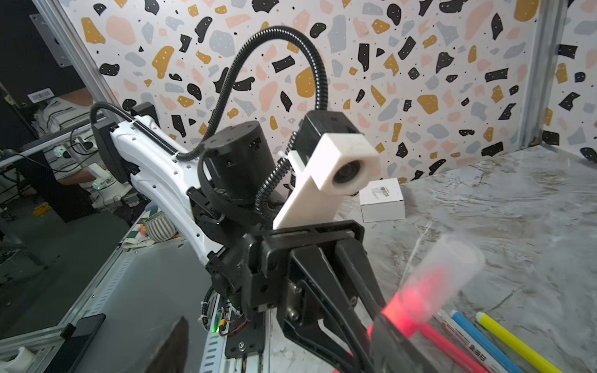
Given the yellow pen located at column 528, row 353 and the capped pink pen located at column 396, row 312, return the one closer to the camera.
The capped pink pen
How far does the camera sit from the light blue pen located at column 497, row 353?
Around 33.2 cm
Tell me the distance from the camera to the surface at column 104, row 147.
Around 35.2 cm
